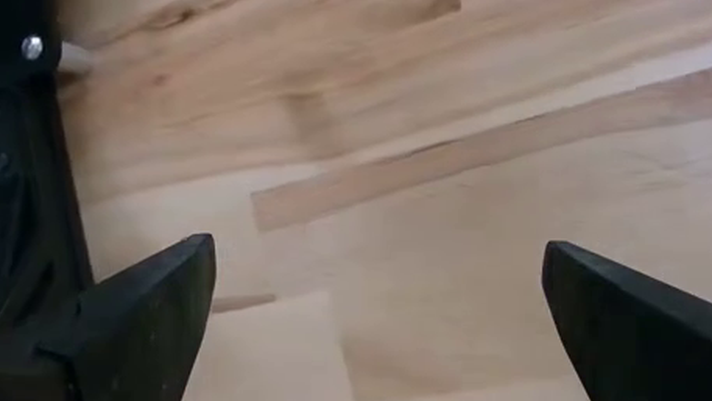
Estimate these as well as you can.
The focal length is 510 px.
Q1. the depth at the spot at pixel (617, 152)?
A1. ~17.0 centimetres

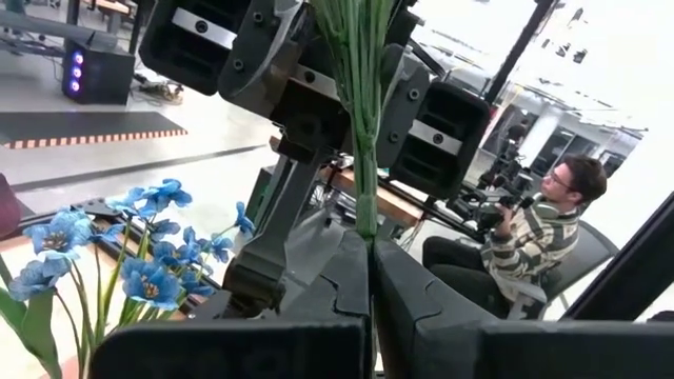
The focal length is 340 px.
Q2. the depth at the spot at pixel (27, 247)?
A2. ~53.3 centimetres

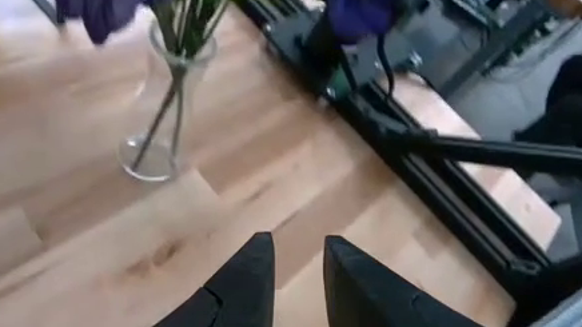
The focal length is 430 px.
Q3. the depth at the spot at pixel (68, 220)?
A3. ~32.5 centimetres

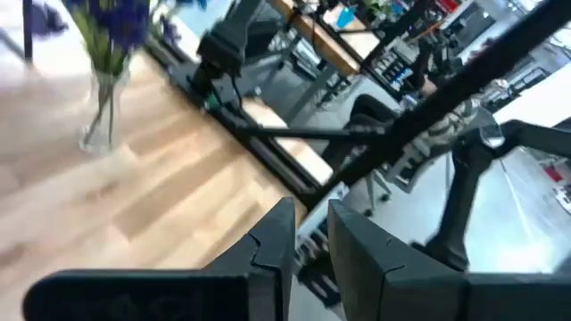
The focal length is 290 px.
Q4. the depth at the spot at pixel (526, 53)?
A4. ~36.1 centimetres

